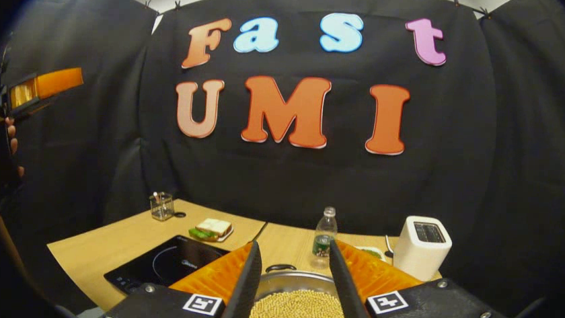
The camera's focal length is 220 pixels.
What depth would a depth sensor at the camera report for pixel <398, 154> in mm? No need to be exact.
679 millimetres
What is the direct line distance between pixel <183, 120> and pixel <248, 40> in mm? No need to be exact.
476 millimetres
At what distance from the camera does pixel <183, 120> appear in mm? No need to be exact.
905 millimetres
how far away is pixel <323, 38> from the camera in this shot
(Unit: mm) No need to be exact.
674 millimetres
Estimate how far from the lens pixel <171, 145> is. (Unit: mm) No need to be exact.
943 millimetres
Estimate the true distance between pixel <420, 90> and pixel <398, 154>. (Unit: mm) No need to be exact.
269 millimetres
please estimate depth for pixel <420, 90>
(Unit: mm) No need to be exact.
617 millimetres
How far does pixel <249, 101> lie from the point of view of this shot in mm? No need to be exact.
795 millimetres
